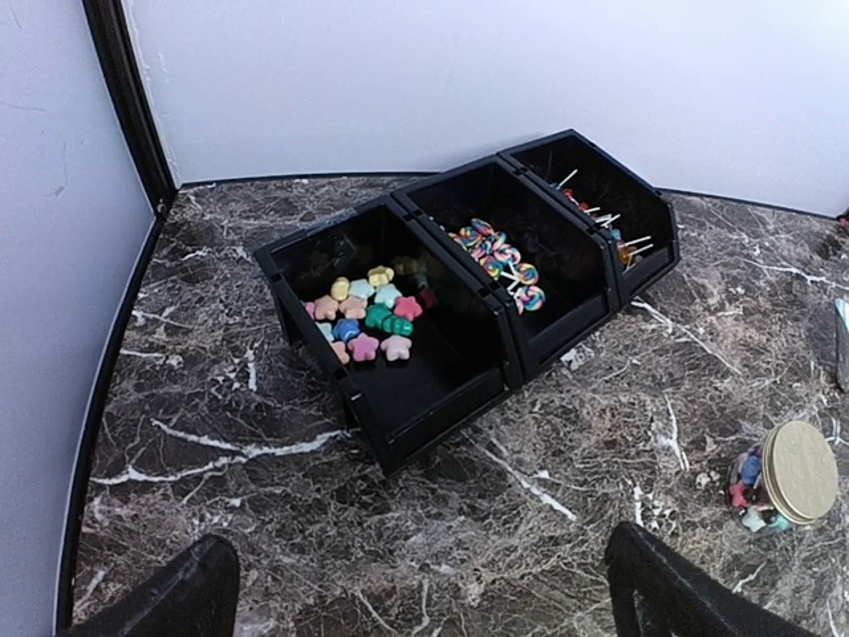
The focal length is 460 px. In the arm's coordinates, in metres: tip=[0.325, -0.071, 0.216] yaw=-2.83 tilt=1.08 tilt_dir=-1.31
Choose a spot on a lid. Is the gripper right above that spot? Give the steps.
Lid: pixel (793, 471)
Spot straight below the gripper: (393, 601)
Offset right in the image ≈ 0.293 m
Offset up in the image ≈ 0.045 m
Image right, in the arm's axes = (cos(yaw), sin(yaw)) = (cos(-2.83), sin(-2.83)) = (-0.952, -0.307)
Image up, in the arm's axes = (-sin(yaw), cos(yaw)) = (0.307, -0.952)
Move = offset right × image right + offset up × image up = 0.293 × (-0.952, -0.307) + 0.045 × (0.307, -0.952) = (-0.265, -0.133) m
Goal = tip + move = (0.325, -0.071) + (-0.265, -0.133) = (0.060, -0.204) m
Length of the move = √((-0.265)² + (-0.133)²) = 0.297 m
Lined up (within 0.02 m)? 0.297 ≥ 0.02, so no
